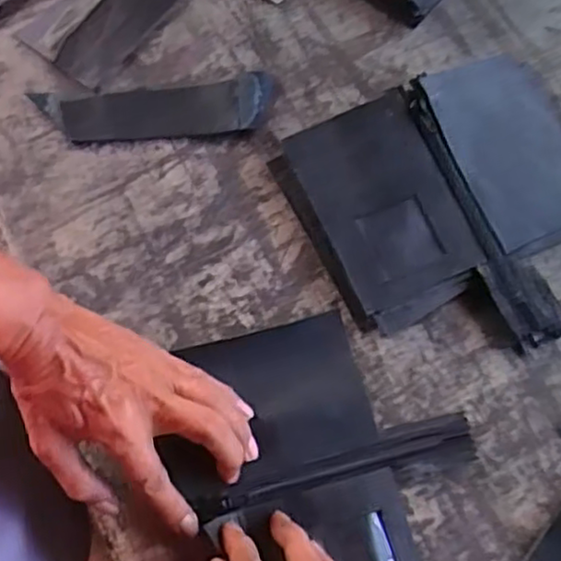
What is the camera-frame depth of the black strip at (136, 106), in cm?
50.6
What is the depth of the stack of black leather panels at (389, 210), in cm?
46.3
